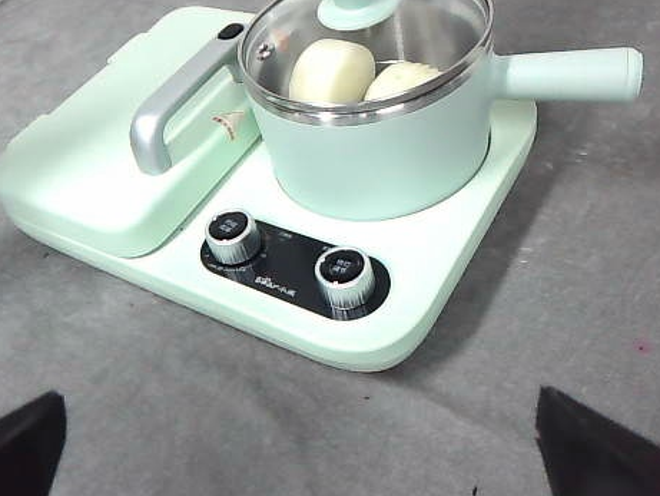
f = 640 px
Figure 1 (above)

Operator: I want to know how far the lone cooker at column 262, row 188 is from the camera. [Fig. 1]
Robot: 462mm.
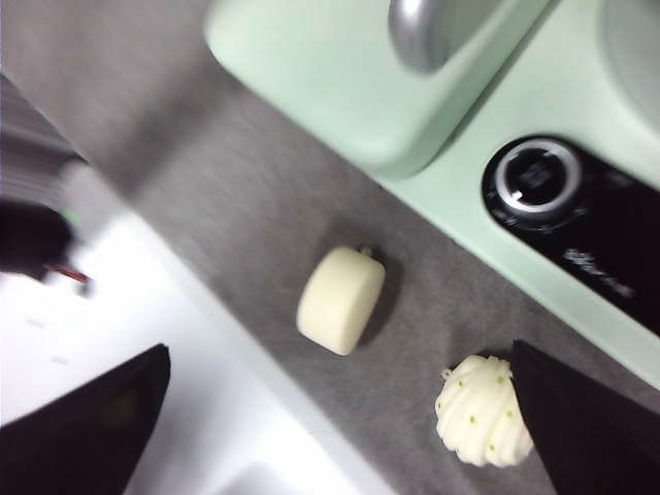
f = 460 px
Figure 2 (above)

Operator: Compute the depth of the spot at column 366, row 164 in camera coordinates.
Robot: 246mm.
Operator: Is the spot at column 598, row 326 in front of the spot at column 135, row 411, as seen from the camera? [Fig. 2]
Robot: No.
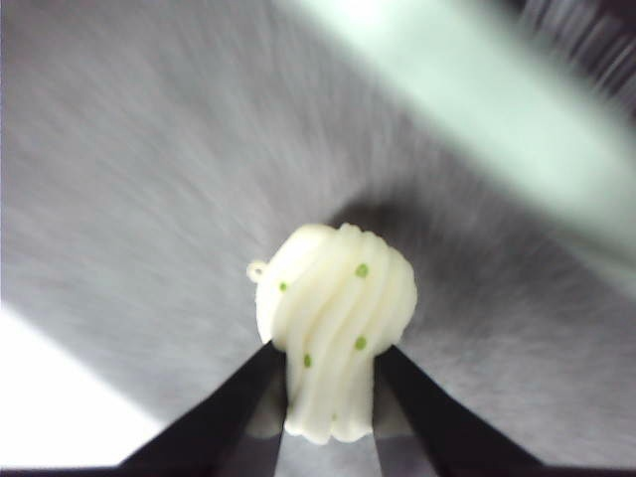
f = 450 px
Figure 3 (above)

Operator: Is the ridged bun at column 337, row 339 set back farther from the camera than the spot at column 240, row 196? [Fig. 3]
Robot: No.
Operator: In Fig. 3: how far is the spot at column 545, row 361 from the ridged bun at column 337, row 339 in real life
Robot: 84mm.
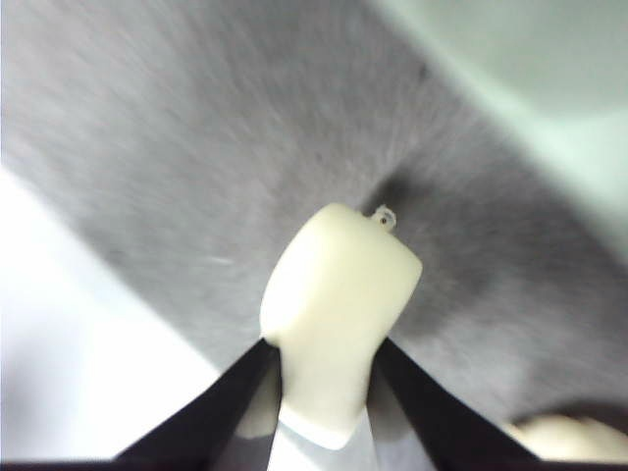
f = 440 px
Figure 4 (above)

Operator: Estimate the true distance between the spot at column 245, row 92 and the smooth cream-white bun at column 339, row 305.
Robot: 95mm.
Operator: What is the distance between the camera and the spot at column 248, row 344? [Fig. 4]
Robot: 192mm.
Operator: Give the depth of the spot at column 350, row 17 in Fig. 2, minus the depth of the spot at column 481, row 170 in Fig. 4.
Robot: 102mm.
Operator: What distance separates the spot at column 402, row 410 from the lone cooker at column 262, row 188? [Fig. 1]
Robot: 183mm.
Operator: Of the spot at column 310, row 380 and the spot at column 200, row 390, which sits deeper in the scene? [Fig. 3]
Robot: The spot at column 200, row 390.
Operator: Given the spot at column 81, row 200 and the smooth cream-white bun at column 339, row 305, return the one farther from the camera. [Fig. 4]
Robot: The spot at column 81, row 200.
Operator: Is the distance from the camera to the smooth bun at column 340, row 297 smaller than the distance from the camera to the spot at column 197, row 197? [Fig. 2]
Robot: Yes.
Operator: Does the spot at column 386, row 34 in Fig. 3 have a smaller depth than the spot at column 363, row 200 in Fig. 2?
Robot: Yes.
